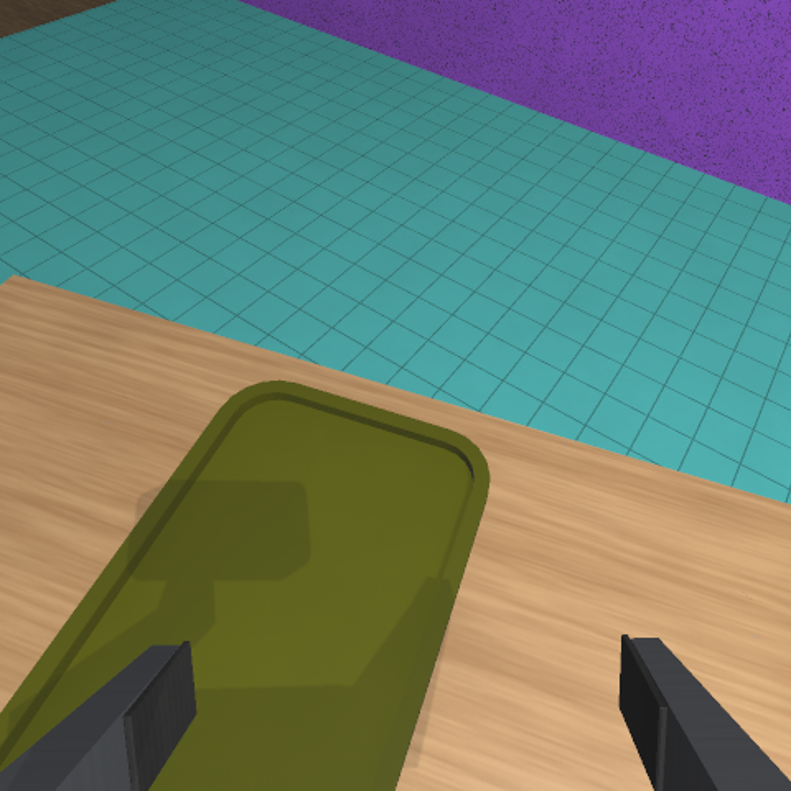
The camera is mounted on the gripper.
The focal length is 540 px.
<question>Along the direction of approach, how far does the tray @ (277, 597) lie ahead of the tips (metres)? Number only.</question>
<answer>0.115</answer>
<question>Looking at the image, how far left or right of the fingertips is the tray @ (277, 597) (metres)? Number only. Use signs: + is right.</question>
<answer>-0.065</answer>
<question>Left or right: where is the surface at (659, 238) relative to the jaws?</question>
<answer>right</answer>
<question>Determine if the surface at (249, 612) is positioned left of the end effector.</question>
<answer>yes</answer>
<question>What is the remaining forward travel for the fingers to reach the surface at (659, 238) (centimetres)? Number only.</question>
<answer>31.2</answer>
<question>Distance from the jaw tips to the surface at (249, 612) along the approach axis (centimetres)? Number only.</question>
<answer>11.0</answer>
